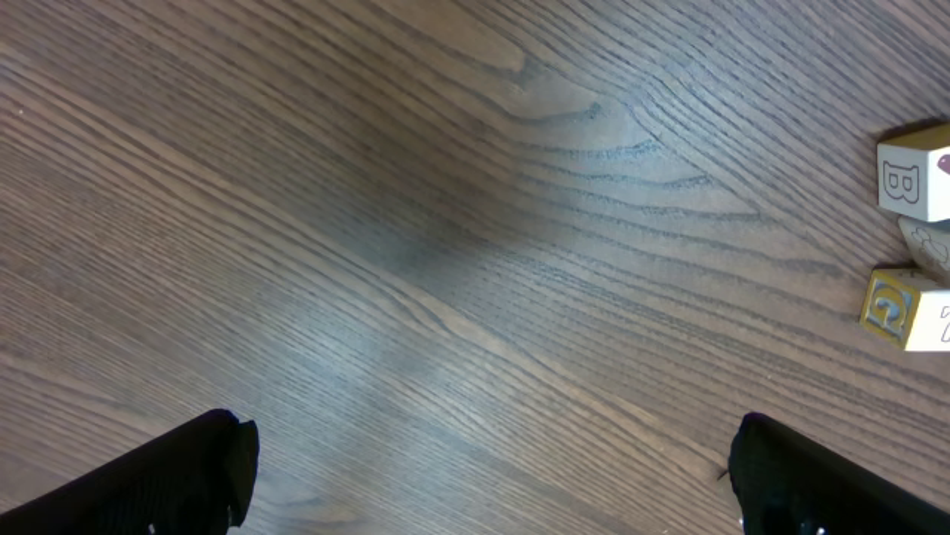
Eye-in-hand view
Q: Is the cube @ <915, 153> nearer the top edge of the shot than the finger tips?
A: Yes
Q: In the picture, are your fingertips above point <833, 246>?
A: No
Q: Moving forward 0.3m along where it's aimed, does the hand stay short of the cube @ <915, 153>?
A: No
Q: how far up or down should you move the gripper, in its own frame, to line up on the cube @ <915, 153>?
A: 0.029m up
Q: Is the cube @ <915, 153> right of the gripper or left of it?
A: Right
